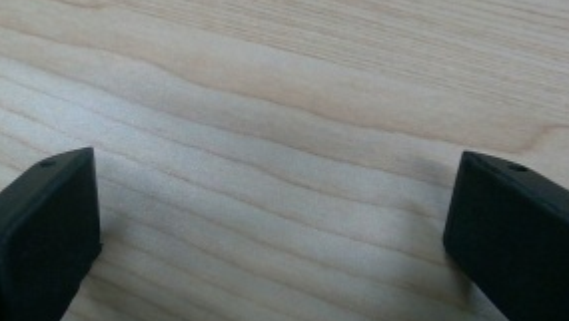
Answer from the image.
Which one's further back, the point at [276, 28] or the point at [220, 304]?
point at [276, 28]
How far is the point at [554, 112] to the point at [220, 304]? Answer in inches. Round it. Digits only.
4
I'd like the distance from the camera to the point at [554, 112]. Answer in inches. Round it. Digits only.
5
